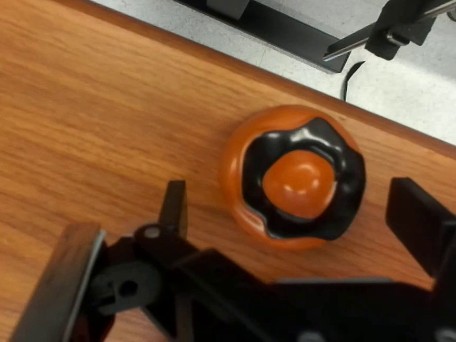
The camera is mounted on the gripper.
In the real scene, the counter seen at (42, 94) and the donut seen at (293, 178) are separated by 124 millimeters, point to point.
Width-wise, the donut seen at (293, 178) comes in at 67 millimeters.
